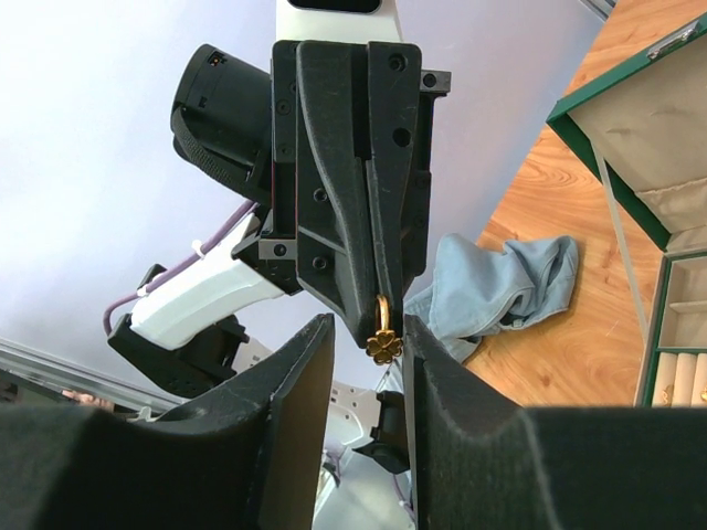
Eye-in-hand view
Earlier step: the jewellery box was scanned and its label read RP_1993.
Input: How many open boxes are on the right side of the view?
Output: One
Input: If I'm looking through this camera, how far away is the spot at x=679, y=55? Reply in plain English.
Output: The range from the camera to the spot at x=679, y=55 is 29.1 cm.
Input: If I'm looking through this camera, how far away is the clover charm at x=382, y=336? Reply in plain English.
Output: The picture puts the clover charm at x=382, y=336 at a depth of 14.0 cm.
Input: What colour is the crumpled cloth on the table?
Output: Light blue
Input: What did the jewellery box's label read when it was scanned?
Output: RP_1993
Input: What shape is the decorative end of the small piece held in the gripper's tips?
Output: A flower or clover
